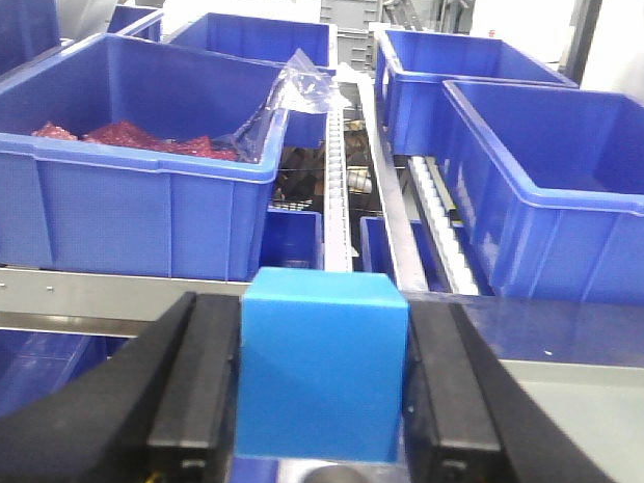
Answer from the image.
In terms of depth, which comes first from the camera: the surface at (592, 393) or the surface at (393, 244)?
Answer:
surface at (592, 393)
The surface at (597, 114) or the surface at (539, 278), which one's closer?
Answer:
surface at (539, 278)
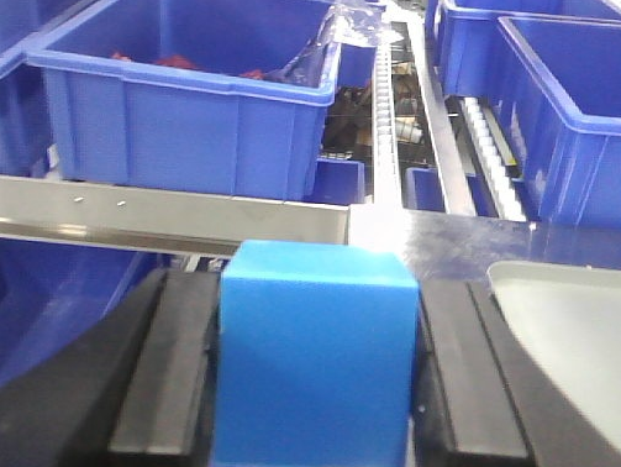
In terms of depth, which comes first from the camera: the surface at (546, 146) or the surface at (490, 51)?
Answer:
surface at (546, 146)
The surface at (99, 109) or the surface at (505, 125), which one's closer?
Answer:
surface at (99, 109)
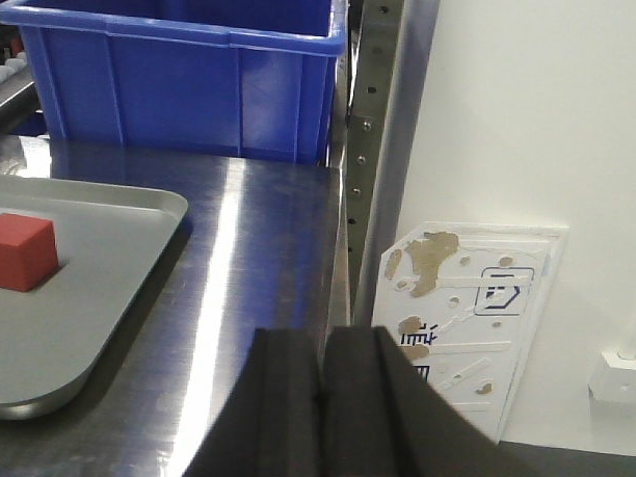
In terms of depth, which comes first from the camera: the surface at (257, 46) or the surface at (354, 414)?
Answer:
surface at (354, 414)
The surface at (312, 350) or the surface at (459, 25), which one's closer?
Answer:
surface at (312, 350)
